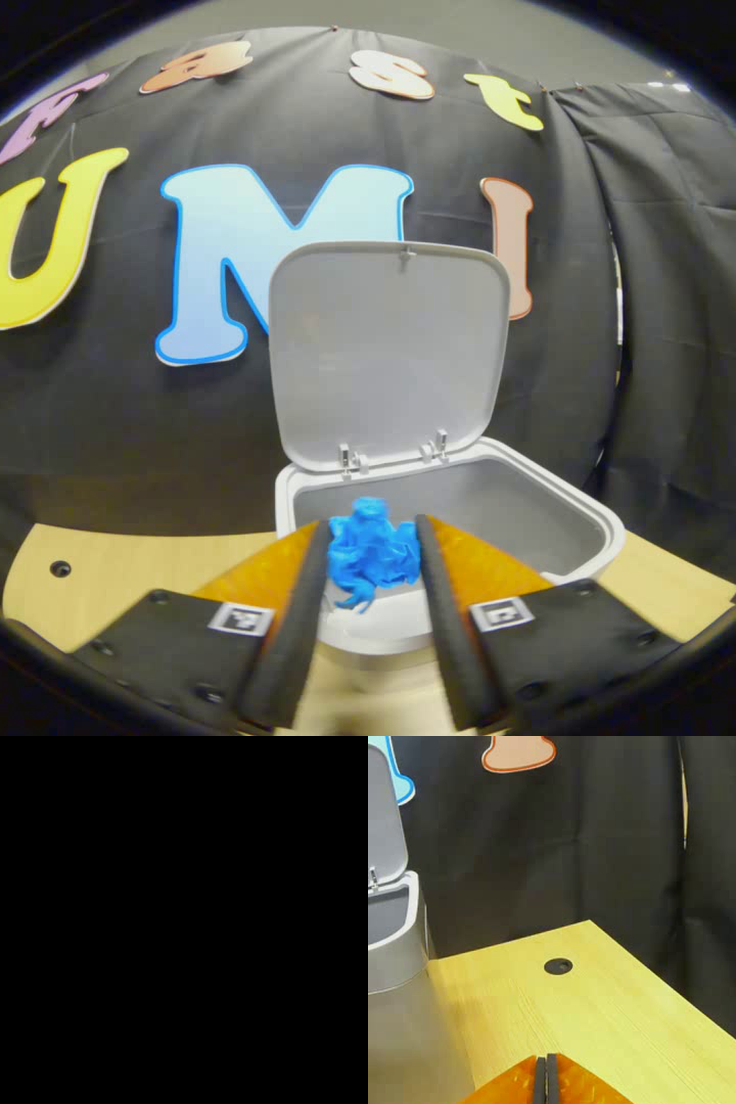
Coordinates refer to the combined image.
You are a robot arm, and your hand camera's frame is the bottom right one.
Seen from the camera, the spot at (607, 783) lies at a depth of 65.2 centimeters.
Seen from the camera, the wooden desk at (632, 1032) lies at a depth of 46.4 centimeters.
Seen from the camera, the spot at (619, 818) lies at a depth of 67.9 centimeters.
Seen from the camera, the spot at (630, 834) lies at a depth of 69.1 centimeters.
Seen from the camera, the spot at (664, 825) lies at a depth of 66.5 centimeters.
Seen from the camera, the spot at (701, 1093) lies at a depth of 34.2 centimeters.
